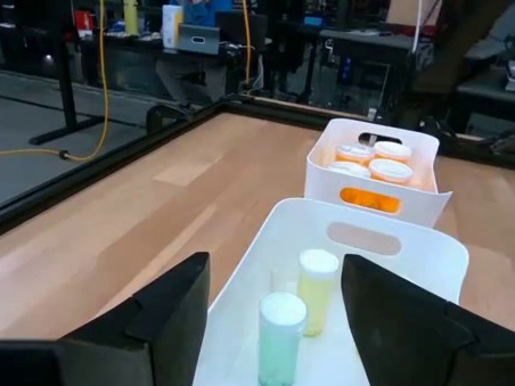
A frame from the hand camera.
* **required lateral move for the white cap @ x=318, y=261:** right
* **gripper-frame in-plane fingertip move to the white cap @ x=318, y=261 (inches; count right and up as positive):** (1.6, -2.6)
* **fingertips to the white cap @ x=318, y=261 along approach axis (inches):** 5.1
